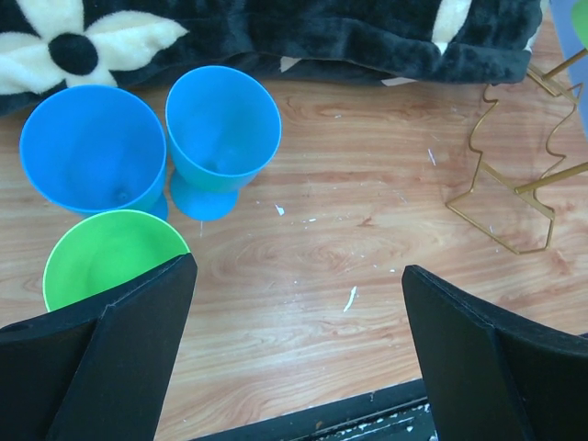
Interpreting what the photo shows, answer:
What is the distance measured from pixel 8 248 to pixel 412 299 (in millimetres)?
370

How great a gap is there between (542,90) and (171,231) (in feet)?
2.380

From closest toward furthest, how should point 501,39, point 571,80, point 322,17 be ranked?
point 322,17 < point 501,39 < point 571,80

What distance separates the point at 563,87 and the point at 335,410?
2.347ft

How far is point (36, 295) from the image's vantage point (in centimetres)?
33.1

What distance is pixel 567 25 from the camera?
0.725 m

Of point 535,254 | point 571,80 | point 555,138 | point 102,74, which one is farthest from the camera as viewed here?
point 571,80

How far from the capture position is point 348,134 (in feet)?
1.600

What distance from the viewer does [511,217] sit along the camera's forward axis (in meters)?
0.560

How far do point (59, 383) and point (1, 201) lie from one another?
364mm

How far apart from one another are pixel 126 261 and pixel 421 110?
18.06 inches

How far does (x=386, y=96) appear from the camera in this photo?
0.524 metres

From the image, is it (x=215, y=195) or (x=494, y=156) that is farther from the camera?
(x=494, y=156)

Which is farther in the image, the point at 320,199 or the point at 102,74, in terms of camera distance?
the point at 320,199

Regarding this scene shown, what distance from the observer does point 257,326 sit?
1.293ft

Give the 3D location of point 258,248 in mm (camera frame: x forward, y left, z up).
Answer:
(413, 47, -28)

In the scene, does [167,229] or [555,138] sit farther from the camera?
[555,138]

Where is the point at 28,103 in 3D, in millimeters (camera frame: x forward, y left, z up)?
(264, 202, 90)

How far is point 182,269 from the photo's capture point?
5.28 inches

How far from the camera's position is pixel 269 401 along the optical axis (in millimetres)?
382

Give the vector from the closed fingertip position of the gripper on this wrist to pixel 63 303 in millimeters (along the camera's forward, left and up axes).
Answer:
(66, 142, -30)

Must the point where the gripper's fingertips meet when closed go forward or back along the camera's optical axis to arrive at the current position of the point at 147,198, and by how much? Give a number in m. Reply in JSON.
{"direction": "forward", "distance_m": 0.081}

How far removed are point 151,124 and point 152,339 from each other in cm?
18.2

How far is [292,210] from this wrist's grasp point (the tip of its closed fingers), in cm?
28.9

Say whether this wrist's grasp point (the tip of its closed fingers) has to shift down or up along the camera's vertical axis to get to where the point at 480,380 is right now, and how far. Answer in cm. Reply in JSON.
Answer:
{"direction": "down", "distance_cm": 1.9}

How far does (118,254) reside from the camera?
27.7 cm

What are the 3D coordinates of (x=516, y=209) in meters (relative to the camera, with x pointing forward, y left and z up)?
(0.566, -0.346, 0.022)
